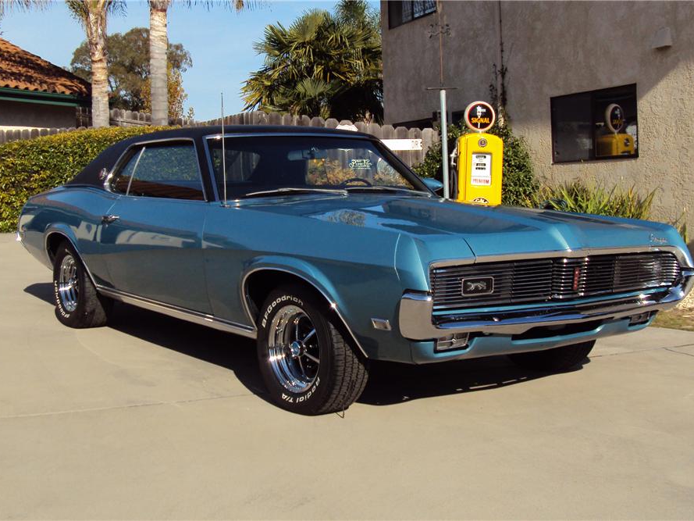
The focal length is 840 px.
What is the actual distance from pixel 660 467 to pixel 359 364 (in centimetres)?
145

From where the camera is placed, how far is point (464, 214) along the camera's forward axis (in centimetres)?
440

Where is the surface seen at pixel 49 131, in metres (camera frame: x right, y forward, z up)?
(-5.75, 16.21, 2.49)

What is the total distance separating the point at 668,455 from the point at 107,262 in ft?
12.6

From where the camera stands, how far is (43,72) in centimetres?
2086

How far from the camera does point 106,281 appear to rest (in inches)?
235

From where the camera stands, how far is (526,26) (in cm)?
1200

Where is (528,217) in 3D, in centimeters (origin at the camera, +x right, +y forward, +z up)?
(95, 438, 23)

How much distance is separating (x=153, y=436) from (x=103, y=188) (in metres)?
2.70

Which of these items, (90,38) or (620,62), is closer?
(620,62)

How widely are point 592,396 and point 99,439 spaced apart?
2.66m

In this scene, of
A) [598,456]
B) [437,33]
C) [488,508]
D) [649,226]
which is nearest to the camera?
[488,508]

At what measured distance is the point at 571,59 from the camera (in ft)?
37.0

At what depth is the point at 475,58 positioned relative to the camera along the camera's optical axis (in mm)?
13121

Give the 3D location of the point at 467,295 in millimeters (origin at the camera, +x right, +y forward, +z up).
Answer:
(551, 3827, -161)

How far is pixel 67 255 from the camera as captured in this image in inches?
259

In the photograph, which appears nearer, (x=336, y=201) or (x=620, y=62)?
(x=336, y=201)

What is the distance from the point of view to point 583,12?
1102cm

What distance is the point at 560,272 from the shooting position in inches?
161

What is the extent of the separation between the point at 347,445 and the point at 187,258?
1661 millimetres

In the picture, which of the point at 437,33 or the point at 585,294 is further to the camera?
the point at 437,33

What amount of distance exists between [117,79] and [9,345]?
139 ft

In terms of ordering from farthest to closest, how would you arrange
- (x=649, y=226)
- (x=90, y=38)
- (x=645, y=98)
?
(x=90, y=38) > (x=645, y=98) > (x=649, y=226)
